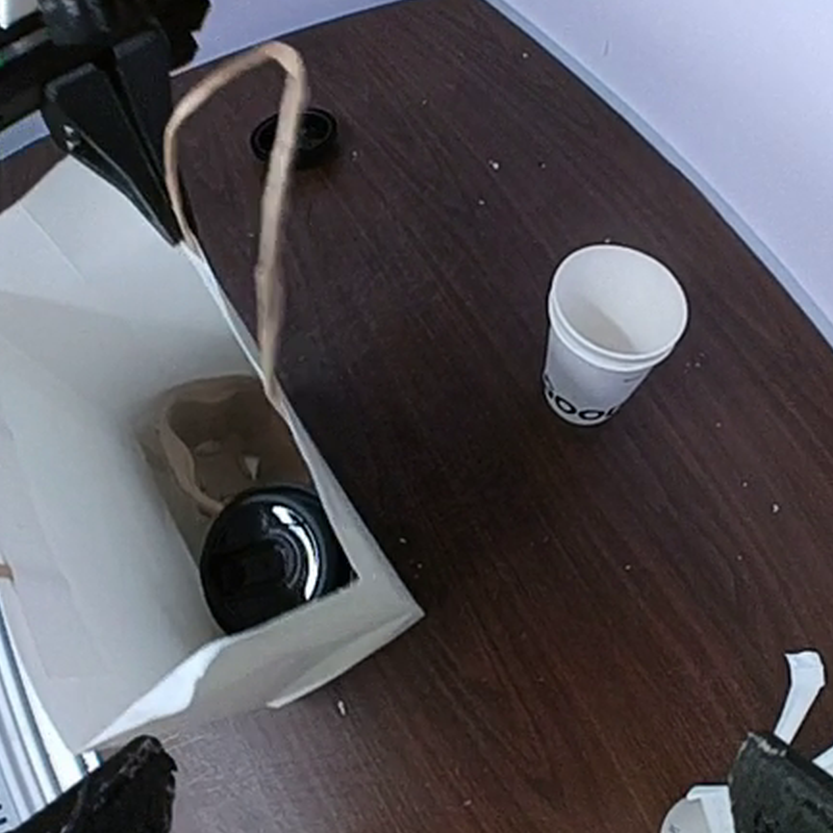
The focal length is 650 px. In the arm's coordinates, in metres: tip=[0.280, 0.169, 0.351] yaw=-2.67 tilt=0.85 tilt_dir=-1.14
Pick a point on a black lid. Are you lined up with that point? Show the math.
Black lid: at (270, 556)
Going straight down, the gripper lands at: (435, 739)
Gap right in the picture ≈ -0.081 m
Gap up in the picture ≈ 0.090 m
Picture right, in the arm's axes = (cos(yaw), sin(yaw)) = (cos(-2.67), sin(-2.67)) = (-0.891, -0.454)
Picture up, in the arm's axes = (-sin(yaw), cos(yaw)) = (0.454, -0.891)
Move = gap right × picture right + gap up × picture up = -0.081 × (-0.891, -0.454) + 0.090 × (0.454, -0.891) = (0.113, -0.043) m
New position = tip + move = (0.280, 0.169) + (0.113, -0.043) = (0.393, 0.126) m
Distance to move = √(0.113² + (-0.043)²) = 0.121 m
Lined up (within 0.02 m)? 0.121 ≥ 0.02, so no
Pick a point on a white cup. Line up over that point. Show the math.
White cup: at (616, 306)
Going straight down, the gripper lands at: (435, 739)
Gap right in the picture ≈ 0.120 m
Gap up in the picture ≈ 0.264 m
Picture right, in the arm's axes = (cos(yaw), sin(yaw)) = (cos(-2.67), sin(-2.67)) = (-0.891, -0.454)
Picture up, in the arm's axes = (-sin(yaw), cos(yaw)) = (0.454, -0.891)
Move = gap right × picture right + gap up × picture up = 0.120 × (-0.891, -0.454) + 0.264 × (0.454, -0.891) = (0.013, -0.290) m
New position = tip + move = (0.280, 0.169) + (0.013, -0.290) = (0.293, -0.121) m
Distance to move = √(0.013² + (-0.290)²) = 0.290 m
Lined up already (within 0.02 m)? 0.290 ≥ 0.02, so no
